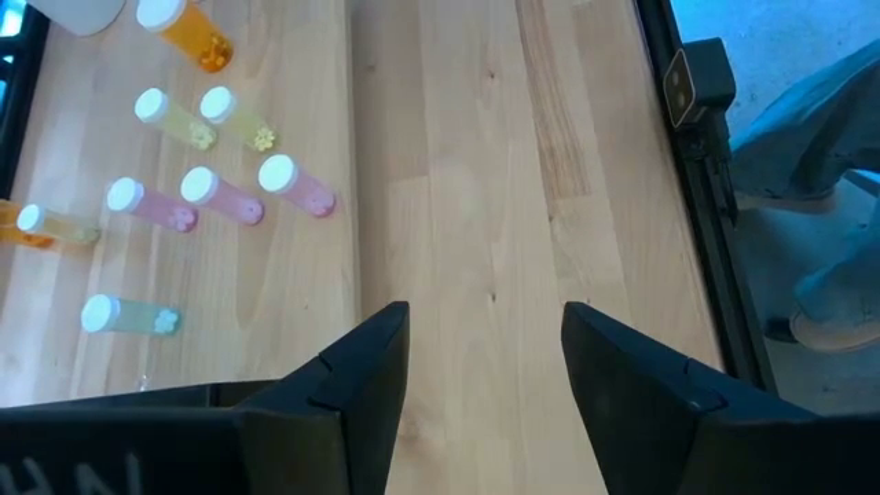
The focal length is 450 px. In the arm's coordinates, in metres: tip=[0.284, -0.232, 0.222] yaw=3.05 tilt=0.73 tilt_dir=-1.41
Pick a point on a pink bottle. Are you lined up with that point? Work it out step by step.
Pink bottle: at (132, 200)
Going straight down, the gripper lands at: (530, 385)
Offset right in the image ≈ -0.276 m
Offset up in the image ≈ 0.130 m
Image right, in the arm's axes = (cos(yaw), sin(yaw)) = (cos(3.05), sin(3.05)) = (-0.996, 0.091)
Image up, in the arm's axes = (-sin(yaw), cos(yaw)) = (-0.091, -0.996)
Move = offset right × image right + offset up × image up = -0.276 × (-0.996, 0.091) + 0.130 × (-0.091, -0.996) = (0.263, -0.155) m
New position = tip + move = (0.284, -0.232) + (0.263, -0.155) = (0.547, -0.387) m
Distance to move = √(0.263² + (-0.155)²) = 0.305 m
Lined up (within 0.02 m)? 0.305 ≥ 0.02, so no
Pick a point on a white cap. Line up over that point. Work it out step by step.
White cap: at (217, 101)
Going straight down, the gripper lands at: (530, 385)
Offset right in the image ≈ -0.209 m
Offset up in the image ≈ 0.201 m
Image right, in the arm's axes = (cos(yaw), sin(yaw)) = (cos(3.05), sin(3.05)) = (-0.996, 0.091)
Image up, in the arm's axes = (-sin(yaw), cos(yaw)) = (-0.091, -0.996)
Move = offset right × image right + offset up × image up = -0.209 × (-0.996, 0.091) + 0.201 × (-0.091, -0.996) = (0.190, -0.219) m
New position = tip + move = (0.284, -0.232) + (0.190, -0.219) = (0.474, -0.451) m
Distance to move = √(0.190² + (-0.219)²) = 0.290 m
Lined up already (within 0.02 m)? 0.290 ≥ 0.02, so no
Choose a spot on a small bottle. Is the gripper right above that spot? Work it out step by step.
Small bottle: at (160, 112)
Going straight down, the gripper lands at: (530, 385)
Offset right in the image ≈ -0.266 m
Offset up in the image ≈ 0.204 m
Image right, in the arm's axes = (cos(yaw), sin(yaw)) = (cos(3.05), sin(3.05)) = (-0.996, 0.091)
Image up, in the arm's axes = (-sin(yaw), cos(yaw)) = (-0.091, -0.996)
Move = offset right × image right + offset up × image up = -0.266 × (-0.996, 0.091) + 0.204 × (-0.091, -0.996) = (0.246, -0.227) m
New position = tip + move = (0.284, -0.232) + (0.246, -0.227) = (0.530, -0.459) m
Distance to move = √(0.246² + (-0.227)²) = 0.335 m
Lined up (within 0.02 m)? 0.335 ≥ 0.02, so no
